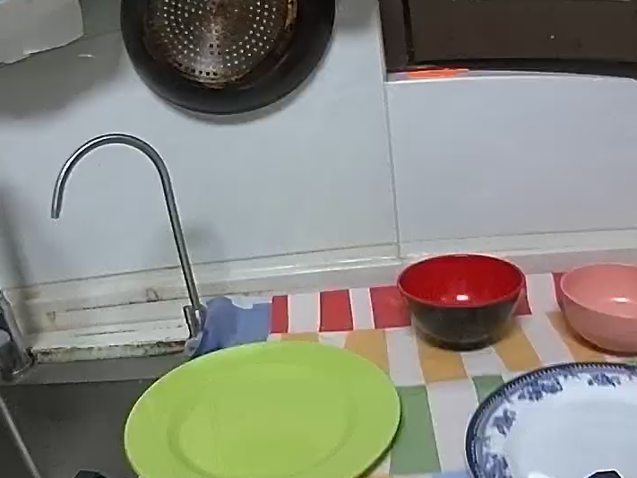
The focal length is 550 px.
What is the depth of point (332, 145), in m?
0.542
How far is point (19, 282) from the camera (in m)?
0.618
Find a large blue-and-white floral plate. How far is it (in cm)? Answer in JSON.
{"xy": [555, 427], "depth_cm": 37.3}
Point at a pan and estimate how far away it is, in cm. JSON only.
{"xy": [226, 21], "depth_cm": 44.6}
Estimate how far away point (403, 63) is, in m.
0.556
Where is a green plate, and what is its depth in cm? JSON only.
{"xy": [251, 427], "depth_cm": 40.5}
